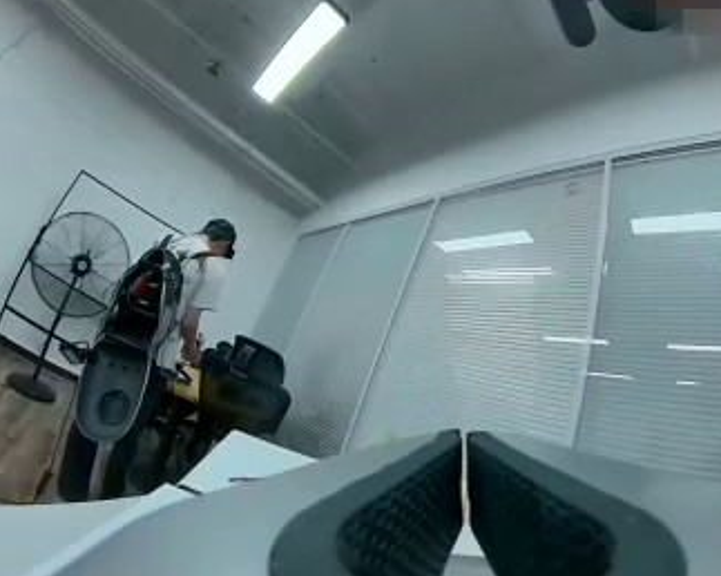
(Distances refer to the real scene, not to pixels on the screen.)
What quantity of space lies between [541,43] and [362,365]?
279.3 cm

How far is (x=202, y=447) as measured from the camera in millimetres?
2082

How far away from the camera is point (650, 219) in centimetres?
103.4

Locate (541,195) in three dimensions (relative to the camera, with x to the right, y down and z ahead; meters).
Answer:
(0.950, -0.501, 1.574)

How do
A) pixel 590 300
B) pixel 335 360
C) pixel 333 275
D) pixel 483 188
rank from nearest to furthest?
1. pixel 590 300
2. pixel 483 188
3. pixel 335 360
4. pixel 333 275

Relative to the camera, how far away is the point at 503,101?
7.437 feet

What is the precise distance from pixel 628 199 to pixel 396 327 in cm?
149.3

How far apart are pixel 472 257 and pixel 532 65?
189.4 cm

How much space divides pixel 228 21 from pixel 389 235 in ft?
11.022

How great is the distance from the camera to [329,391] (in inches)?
94.49

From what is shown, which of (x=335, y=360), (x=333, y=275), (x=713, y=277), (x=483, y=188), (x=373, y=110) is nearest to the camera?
(x=713, y=277)

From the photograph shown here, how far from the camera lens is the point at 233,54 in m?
3.821

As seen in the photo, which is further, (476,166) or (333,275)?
(333,275)

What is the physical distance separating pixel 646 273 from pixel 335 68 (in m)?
3.650

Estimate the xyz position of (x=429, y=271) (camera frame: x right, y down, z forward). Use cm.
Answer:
(42.4, -10.2, 207.0)

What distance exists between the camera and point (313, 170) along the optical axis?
4.377 metres

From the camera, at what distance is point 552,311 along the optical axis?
50.22 inches

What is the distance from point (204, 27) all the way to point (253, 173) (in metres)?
1.989

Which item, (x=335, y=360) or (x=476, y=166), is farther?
(x=335, y=360)

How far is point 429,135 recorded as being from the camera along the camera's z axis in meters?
2.940

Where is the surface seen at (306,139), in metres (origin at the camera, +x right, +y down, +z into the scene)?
(-0.722, -1.807, 4.050)

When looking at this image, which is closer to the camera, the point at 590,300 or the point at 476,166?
the point at 590,300

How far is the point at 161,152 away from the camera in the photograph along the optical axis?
3.673m
